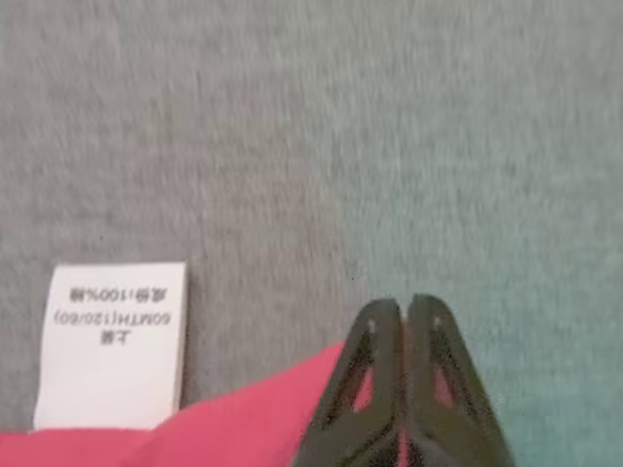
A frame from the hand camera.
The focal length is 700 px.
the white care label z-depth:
136 millimetres
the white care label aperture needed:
28 millimetres
